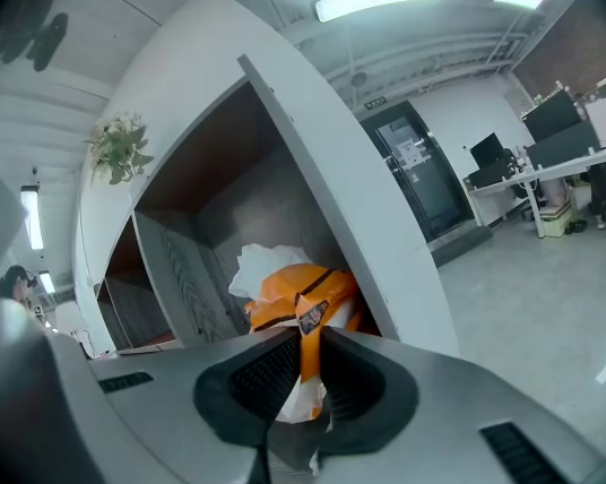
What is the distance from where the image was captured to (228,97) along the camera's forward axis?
13.9 cm

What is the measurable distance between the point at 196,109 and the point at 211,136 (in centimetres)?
28.8

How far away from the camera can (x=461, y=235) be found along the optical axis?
2.226 metres

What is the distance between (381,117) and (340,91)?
127.9cm

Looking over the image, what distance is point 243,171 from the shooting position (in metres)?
0.281

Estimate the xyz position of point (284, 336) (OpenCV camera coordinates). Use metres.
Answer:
(-0.011, 0.054, 0.090)

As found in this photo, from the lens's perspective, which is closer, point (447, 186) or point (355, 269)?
point (355, 269)

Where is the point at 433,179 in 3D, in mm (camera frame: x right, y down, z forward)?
(2350, -1148, 2510)

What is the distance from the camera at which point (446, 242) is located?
7.716 ft

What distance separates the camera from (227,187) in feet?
0.983

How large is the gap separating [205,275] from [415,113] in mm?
4010

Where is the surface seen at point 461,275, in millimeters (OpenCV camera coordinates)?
(2212, 469, 1818)

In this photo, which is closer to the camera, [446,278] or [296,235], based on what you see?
[296,235]

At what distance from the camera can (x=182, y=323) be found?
208 mm

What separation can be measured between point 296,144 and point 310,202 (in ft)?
0.451

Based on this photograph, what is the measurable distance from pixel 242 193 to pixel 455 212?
3581 mm

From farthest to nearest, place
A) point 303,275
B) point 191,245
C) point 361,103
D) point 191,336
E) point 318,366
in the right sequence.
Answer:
point 361,103 > point 191,245 > point 191,336 > point 303,275 > point 318,366

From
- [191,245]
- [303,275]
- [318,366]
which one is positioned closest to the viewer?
[318,366]

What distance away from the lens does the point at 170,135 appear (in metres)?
0.357

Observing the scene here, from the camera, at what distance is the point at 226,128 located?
0.582 feet

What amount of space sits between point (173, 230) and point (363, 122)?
142.81 inches

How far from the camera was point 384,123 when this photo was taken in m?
2.644

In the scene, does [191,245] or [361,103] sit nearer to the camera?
[191,245]
